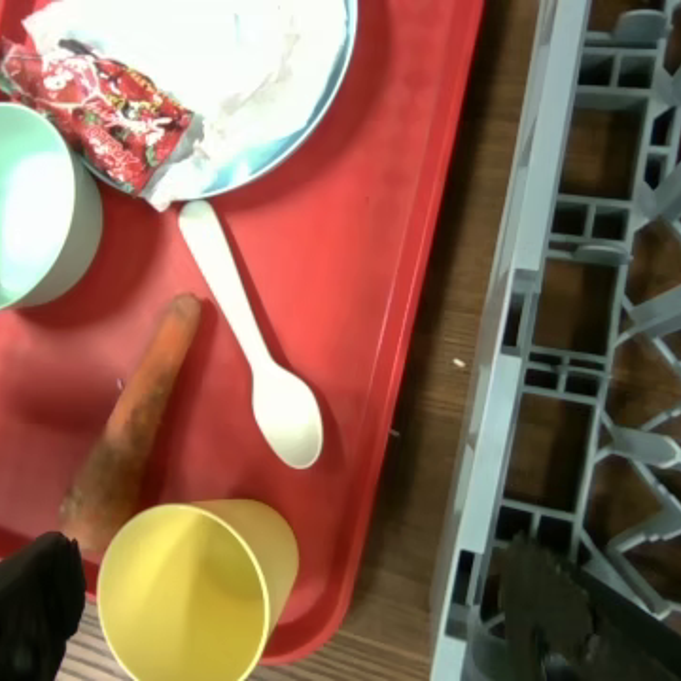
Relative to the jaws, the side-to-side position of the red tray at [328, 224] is 20 millimeters to the right.
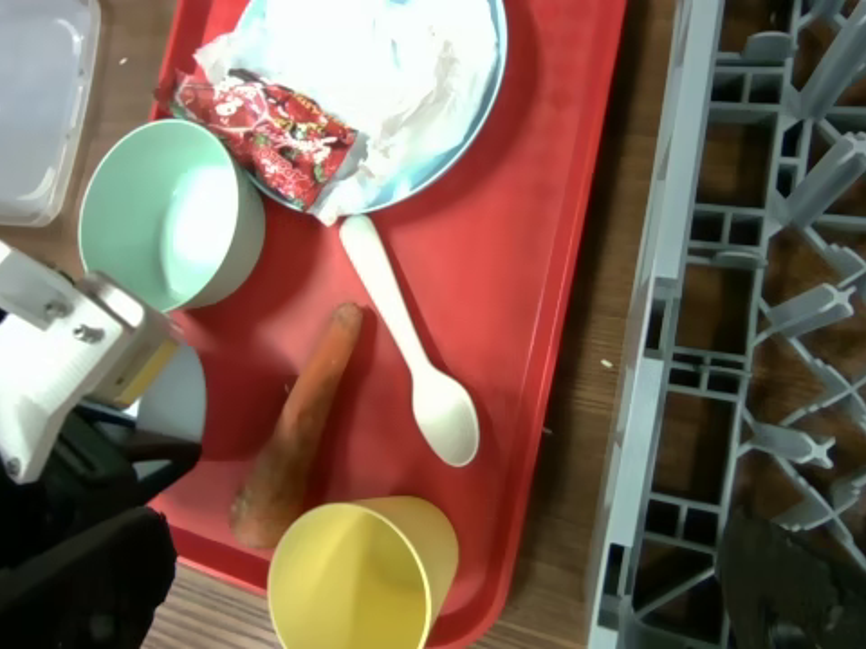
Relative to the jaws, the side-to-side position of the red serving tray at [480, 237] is 20 millimeters to the right.
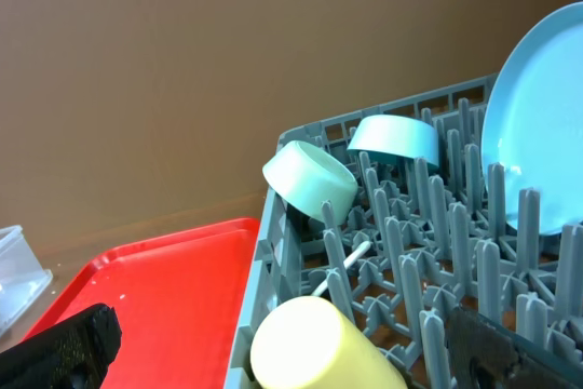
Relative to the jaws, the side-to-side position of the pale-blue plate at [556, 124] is 247 millimeters to the right.
